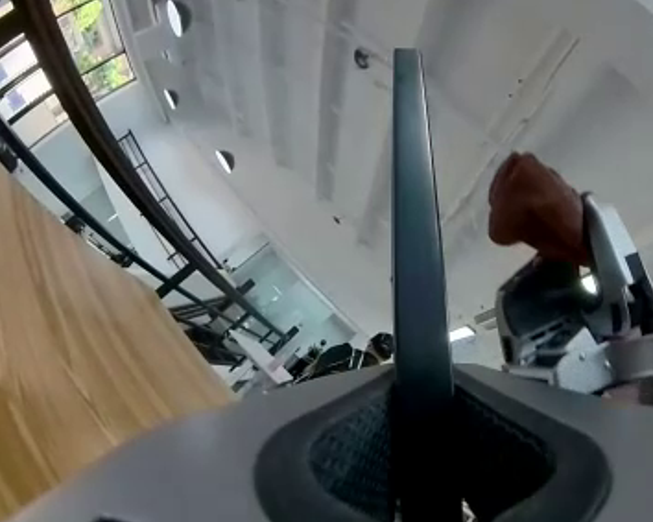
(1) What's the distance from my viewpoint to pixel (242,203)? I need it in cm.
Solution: roughly 707.4 cm
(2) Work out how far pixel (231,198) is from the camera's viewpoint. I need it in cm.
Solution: roughly 713.6 cm
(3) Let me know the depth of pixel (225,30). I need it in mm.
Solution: roughly 4705 mm
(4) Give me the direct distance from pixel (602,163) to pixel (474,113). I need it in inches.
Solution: roughly 53.2 in
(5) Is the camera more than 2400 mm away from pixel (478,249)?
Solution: yes
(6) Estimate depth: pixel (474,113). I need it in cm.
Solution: roughly 230.0 cm
